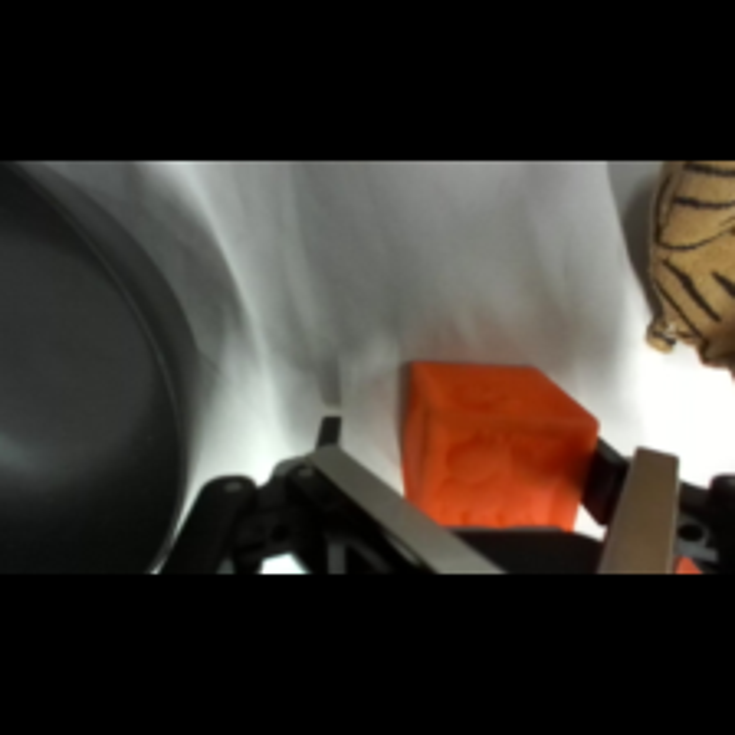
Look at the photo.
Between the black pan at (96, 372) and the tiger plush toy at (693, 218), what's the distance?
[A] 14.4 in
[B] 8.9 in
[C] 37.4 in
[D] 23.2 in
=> B
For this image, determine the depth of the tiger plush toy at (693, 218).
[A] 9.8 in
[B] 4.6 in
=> B
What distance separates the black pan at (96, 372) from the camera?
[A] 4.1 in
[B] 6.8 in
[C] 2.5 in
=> B
